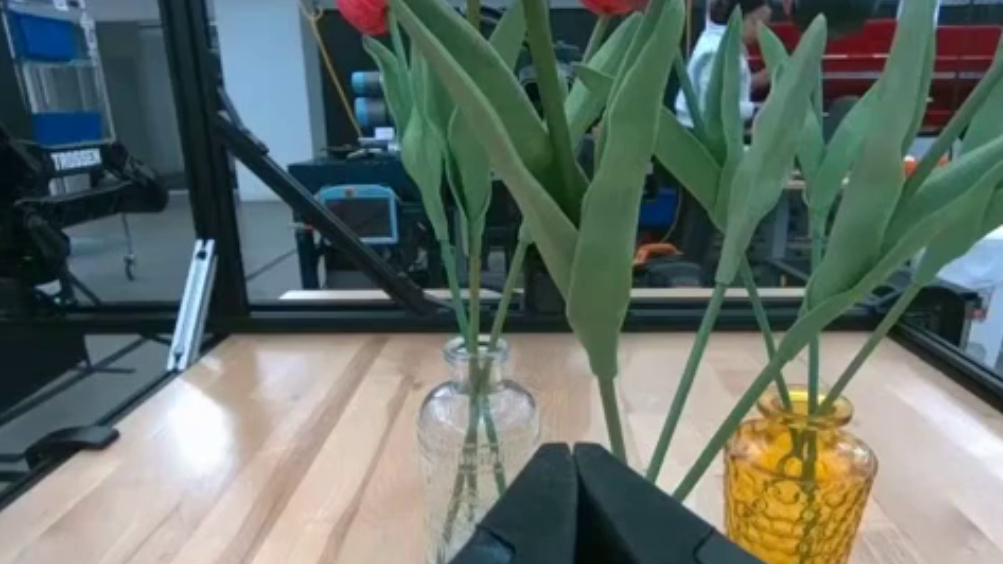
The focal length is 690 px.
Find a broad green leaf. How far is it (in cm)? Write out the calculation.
Position in the image: (764, 170)
Endpoints: (719, 282), (824, 21)
Size in pixels = sqrt((824 - 719)^2 + (282 - 21)^2) = 281 px
Actual size: about 9.9 cm
Distance from the camera = focal length * actual size / size in pixels = 690 * 9.9 / 281 = 24.3 cm
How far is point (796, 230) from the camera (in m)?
3.31
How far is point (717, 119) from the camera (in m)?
0.28
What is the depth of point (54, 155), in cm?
59.7
